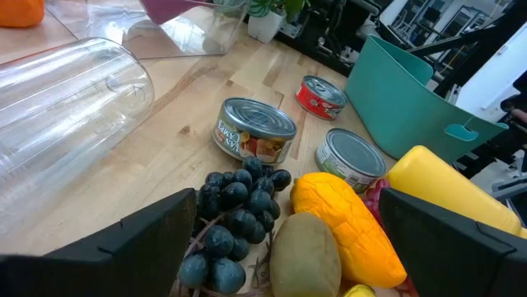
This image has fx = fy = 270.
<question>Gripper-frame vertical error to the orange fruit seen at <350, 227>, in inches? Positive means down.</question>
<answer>2.8</answer>
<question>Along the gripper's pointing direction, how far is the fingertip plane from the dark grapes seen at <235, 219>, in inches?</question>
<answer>2.2</answer>
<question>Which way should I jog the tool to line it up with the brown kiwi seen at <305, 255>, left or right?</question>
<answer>right</answer>
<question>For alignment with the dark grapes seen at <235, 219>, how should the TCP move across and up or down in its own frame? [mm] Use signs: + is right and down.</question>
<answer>(-31, 48)</answer>
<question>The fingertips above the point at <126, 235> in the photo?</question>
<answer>yes</answer>
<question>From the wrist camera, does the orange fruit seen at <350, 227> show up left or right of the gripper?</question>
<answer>right</answer>
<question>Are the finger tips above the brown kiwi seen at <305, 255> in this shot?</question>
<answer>yes</answer>
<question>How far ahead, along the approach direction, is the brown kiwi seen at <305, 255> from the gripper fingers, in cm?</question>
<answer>4.4</answer>
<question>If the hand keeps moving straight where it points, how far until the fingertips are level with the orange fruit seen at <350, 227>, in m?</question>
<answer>0.080</answer>
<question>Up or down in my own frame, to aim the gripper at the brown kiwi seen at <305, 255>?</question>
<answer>down</answer>
